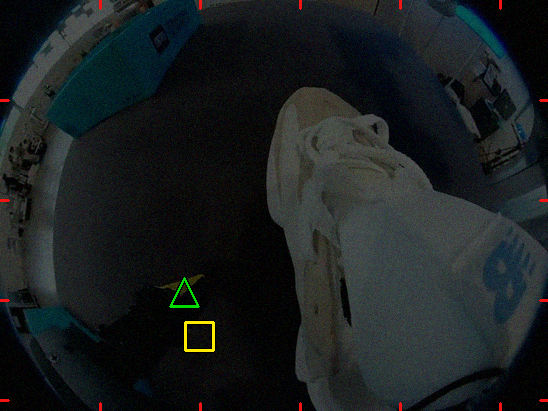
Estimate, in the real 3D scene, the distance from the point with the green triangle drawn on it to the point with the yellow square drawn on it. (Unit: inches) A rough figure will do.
5 inches
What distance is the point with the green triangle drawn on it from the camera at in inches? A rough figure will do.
3 inches
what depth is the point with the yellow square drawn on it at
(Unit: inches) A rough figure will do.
6 inches
